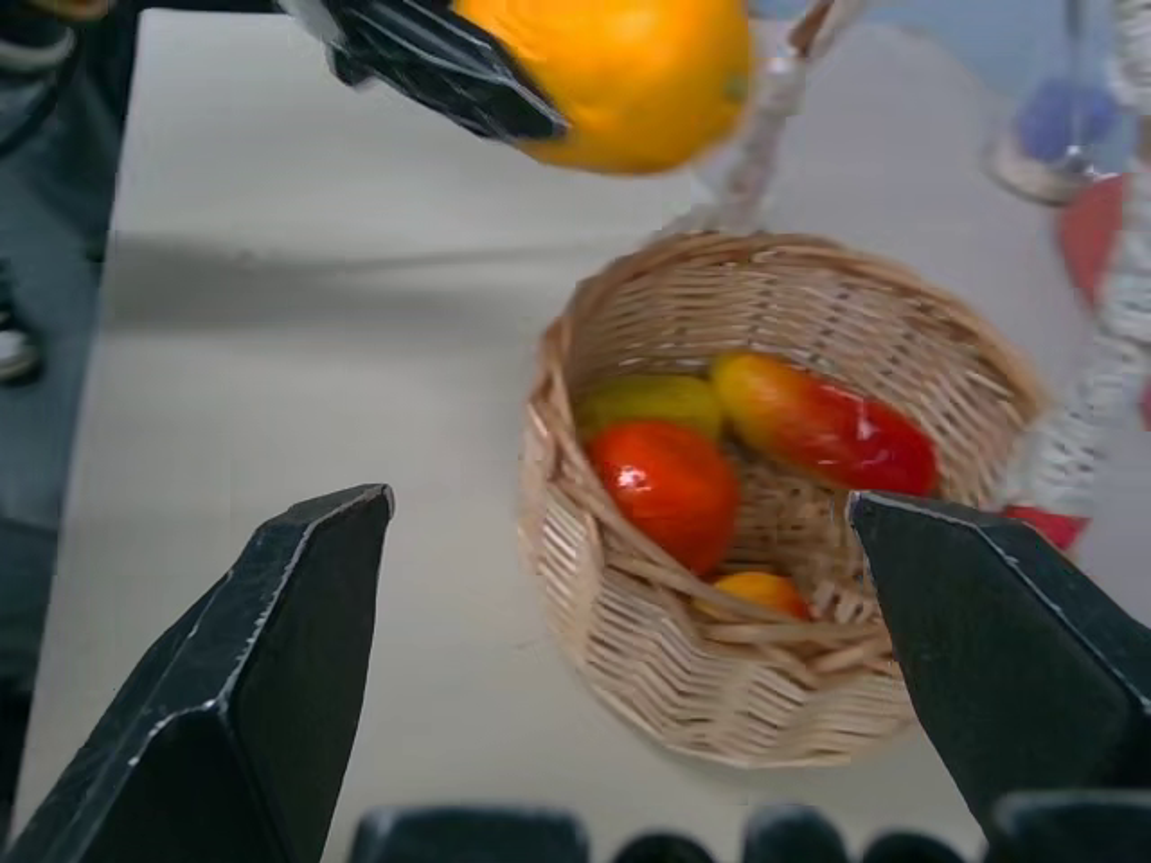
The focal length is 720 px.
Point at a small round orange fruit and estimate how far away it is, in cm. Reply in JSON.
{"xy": [666, 475], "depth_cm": 25.3}
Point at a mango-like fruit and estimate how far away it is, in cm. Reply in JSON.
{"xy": [794, 414], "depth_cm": 31.5}
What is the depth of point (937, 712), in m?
0.083
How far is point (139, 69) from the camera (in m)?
0.523
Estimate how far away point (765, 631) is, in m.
0.188
